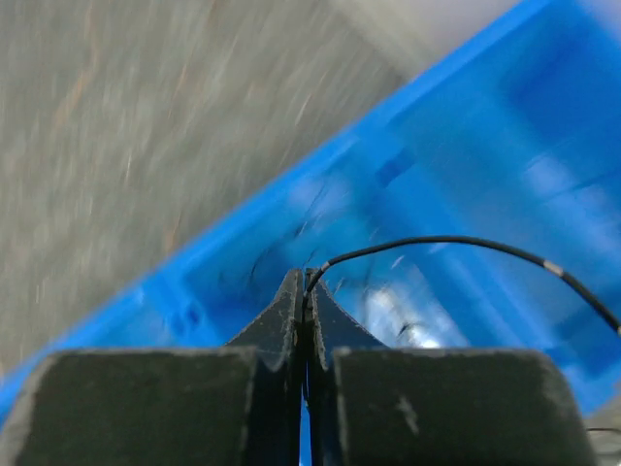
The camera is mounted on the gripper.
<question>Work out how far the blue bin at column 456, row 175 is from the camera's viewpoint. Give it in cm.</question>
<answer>Maybe 32.7cm.</answer>
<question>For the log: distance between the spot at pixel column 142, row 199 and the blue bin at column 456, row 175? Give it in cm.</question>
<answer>Looks like 28.5cm.</answer>
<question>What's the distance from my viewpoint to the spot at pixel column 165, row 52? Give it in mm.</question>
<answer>368mm, roughly.</answer>
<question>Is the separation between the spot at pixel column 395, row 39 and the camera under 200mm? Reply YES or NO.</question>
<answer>NO.</answer>
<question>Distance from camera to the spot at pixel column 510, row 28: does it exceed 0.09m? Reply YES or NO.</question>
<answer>YES.</answer>
